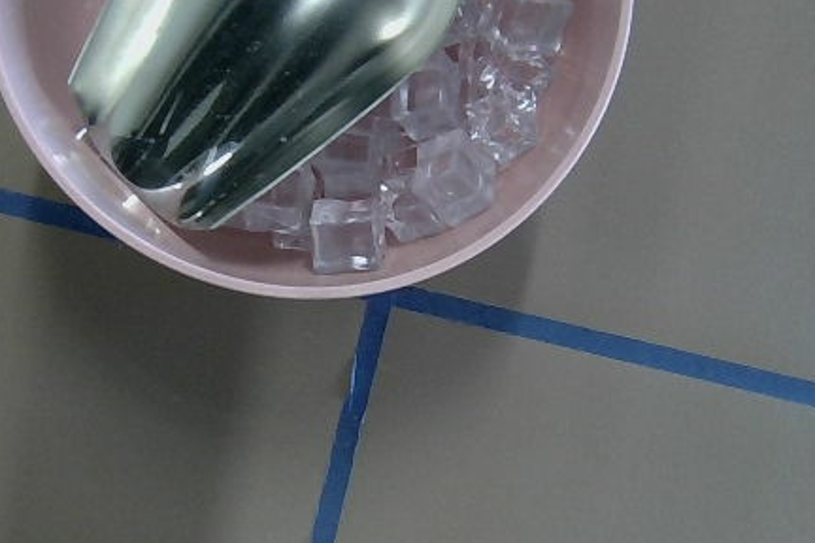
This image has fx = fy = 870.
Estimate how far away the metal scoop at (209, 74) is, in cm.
28.8
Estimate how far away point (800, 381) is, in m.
0.369
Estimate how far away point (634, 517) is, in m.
0.366
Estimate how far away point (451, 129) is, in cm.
31.3
